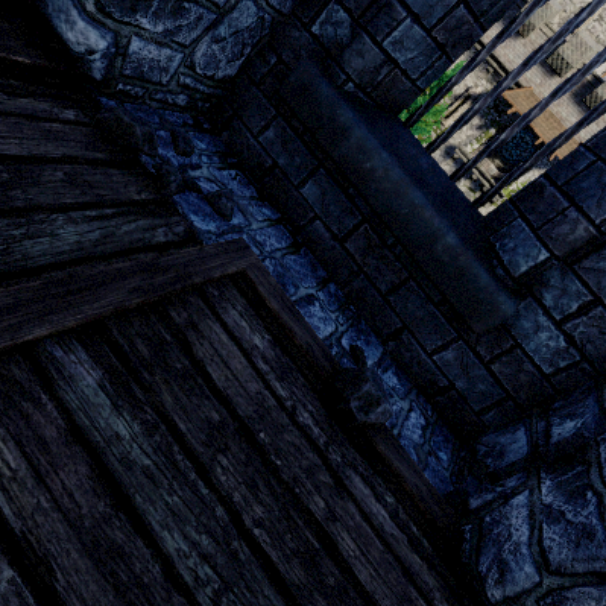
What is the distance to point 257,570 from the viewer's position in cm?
142

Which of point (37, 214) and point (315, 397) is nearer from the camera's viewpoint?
point (37, 214)

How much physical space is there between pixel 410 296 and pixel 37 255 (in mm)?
2204

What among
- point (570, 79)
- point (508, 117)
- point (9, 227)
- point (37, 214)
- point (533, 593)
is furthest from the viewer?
point (508, 117)

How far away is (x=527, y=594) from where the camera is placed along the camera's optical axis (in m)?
1.93

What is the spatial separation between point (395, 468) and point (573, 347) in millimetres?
1316

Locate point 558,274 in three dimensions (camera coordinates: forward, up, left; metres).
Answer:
(2.80, 0.16, -1.36)

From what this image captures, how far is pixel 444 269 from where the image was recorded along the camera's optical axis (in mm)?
2807

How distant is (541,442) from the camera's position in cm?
259

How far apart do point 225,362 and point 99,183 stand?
1.00 m

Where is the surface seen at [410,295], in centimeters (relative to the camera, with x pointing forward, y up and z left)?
(312, 5, -65)

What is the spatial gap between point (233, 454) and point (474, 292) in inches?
68.4

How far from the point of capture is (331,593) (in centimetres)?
159

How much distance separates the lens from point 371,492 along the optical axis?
2.07 metres

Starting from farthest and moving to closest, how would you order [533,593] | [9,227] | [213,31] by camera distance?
[213,31], [533,593], [9,227]

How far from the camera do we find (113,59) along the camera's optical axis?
2.30m

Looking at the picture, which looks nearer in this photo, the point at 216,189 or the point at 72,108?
the point at 72,108

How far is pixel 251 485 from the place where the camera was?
1595 millimetres

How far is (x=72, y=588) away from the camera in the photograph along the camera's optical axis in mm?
1024

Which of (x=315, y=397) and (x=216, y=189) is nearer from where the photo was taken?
(x=315, y=397)

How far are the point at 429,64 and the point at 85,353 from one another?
2692 mm

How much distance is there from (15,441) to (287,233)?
2.34m

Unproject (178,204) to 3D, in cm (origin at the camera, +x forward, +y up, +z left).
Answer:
(243, 51, 65)
